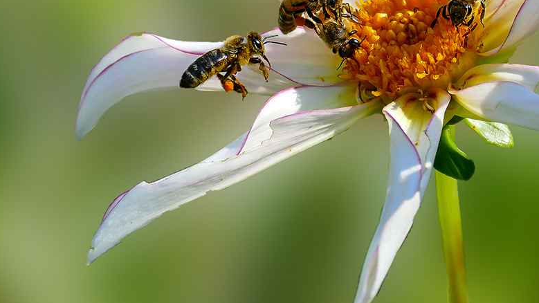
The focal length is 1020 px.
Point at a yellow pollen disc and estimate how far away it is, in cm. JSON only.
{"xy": [409, 40], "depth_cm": 14.8}
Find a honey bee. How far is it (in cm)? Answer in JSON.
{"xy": [229, 63], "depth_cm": 15.2}
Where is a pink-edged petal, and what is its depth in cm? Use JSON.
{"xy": [240, 155], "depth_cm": 13.5}
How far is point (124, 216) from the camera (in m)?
0.13
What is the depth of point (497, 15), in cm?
15.2
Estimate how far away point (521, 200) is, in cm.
20.6
